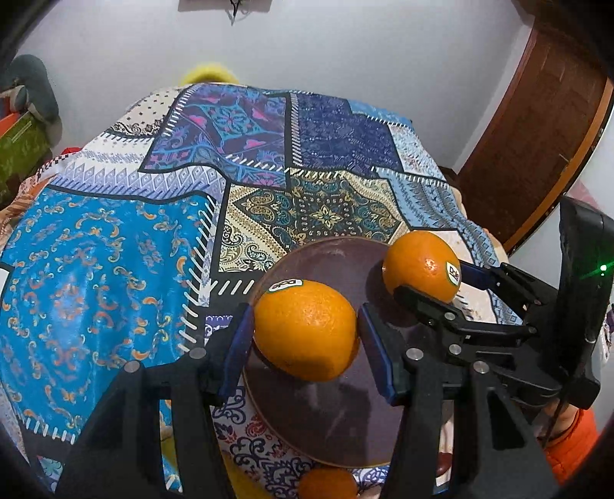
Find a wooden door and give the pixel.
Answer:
[537,146]

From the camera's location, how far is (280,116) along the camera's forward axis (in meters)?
0.37

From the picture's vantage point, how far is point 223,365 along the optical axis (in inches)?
2.71

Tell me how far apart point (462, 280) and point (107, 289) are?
0.29m

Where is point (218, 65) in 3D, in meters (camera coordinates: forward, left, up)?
(0.785, 0.411, 0.836)

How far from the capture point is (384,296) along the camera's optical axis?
7.79 inches

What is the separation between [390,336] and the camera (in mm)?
85

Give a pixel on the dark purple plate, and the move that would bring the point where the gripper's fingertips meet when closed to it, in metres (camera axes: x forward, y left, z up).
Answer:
(338, 418), offset (0.001, -0.021, -0.084)

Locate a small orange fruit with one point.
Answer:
(326, 484)

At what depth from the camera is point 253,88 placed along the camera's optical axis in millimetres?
400

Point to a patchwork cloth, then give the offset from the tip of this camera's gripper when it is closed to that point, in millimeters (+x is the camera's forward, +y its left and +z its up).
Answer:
[115, 250], offset (20, 162, 33)

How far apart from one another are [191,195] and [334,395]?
21.4 cm

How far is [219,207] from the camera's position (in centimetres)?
22.3

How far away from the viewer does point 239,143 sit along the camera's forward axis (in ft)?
0.98

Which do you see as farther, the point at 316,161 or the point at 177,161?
the point at 316,161

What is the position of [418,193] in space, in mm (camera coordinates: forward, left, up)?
(369, -191, 94)

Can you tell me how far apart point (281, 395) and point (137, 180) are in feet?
0.84

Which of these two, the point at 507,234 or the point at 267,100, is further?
the point at 507,234

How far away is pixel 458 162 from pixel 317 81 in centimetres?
156.6

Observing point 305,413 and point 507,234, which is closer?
point 305,413

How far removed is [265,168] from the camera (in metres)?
0.29
